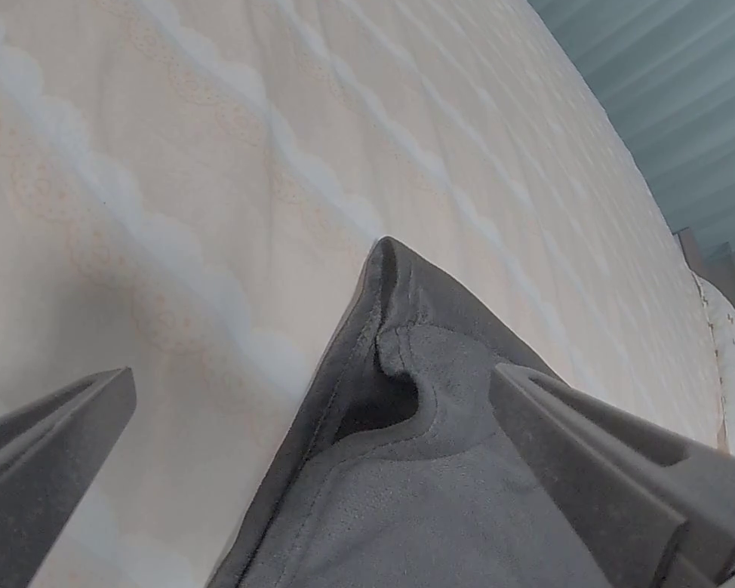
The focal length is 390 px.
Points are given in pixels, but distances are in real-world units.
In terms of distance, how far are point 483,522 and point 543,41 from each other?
0.87 m

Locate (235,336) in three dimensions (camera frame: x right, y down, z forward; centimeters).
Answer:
(-4.3, 1.5, 12.9)

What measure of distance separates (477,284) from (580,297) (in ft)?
0.58

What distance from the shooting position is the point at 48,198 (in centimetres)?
9.3

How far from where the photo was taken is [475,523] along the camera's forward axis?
0.572 feet

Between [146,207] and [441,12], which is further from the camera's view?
[441,12]

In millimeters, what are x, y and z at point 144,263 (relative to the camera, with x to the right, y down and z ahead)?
(-69, -7, 112)

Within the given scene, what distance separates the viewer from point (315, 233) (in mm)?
161

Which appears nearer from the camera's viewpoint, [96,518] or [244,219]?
[96,518]

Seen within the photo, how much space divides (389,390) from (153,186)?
4.56 inches

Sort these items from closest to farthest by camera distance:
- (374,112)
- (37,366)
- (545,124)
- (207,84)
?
(37,366) → (207,84) → (374,112) → (545,124)

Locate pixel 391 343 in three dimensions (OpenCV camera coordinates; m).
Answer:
(0.010, 0.020, 0.164)

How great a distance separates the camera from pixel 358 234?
178 millimetres

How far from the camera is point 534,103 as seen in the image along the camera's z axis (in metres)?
0.45

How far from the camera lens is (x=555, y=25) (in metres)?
1.05

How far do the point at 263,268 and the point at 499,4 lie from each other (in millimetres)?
695

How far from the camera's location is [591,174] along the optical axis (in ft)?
1.74

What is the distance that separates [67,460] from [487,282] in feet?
0.73

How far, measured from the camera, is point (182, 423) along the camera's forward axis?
11.1cm

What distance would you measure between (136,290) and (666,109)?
1643mm

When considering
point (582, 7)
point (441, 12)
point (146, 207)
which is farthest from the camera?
point (582, 7)

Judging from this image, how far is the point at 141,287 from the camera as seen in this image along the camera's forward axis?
0.362 feet

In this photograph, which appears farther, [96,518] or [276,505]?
[276,505]
